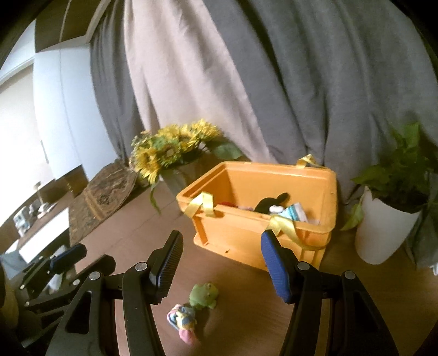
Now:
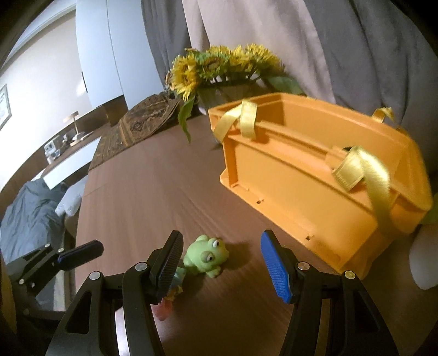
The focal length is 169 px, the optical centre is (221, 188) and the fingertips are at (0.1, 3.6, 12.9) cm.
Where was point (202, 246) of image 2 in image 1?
[200, 290]
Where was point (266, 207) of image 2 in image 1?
[232, 254]
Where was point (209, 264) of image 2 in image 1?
[208, 299]
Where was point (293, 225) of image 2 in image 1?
[254, 260]
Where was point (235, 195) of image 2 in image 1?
[208, 251]
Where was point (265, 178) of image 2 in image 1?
[226, 236]
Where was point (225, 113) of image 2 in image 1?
[190, 200]
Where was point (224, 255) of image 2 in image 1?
[216, 292]
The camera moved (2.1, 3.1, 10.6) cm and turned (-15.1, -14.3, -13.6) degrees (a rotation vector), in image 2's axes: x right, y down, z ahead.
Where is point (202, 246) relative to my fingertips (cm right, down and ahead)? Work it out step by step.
Same point in image 1: (200, 290)
Lens distortion: too large to triangulate
Estimated depth ≈ 18.7 cm
Right of the camera ≈ -2.3 cm
Down from the camera ≈ 6.7 cm
From the fingertips = (right, down, depth) − fingertips = (-2.3, 6.7, 18.7) − (0.1, 3.6, 12.9) = (-2.4, 3.1, 5.8) cm
If I closed now, would that point be between the fingertips? no
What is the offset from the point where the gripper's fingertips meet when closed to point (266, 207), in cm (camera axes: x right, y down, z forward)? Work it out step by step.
Same point in image 1: (232, 254)
Lens distortion: small
Corrected for the turn = (232, 254) rotated by (15.1, 14.3, 13.6) degrees = (263, 214)
Parallax in y = 214 − 207 = 7 px, too small to triangulate
Estimated depth ≈ 24.1 cm
Right of the camera ≈ 6.6 cm
Down from the camera ≈ 2.8 cm
From the fingertips = (right, down, depth) − fingertips = (6.6, 2.8, 24.1) − (0.1, 3.6, 12.9) = (6.5, -0.8, 11.2) cm
If I closed now, would that point be between the fingertips? no
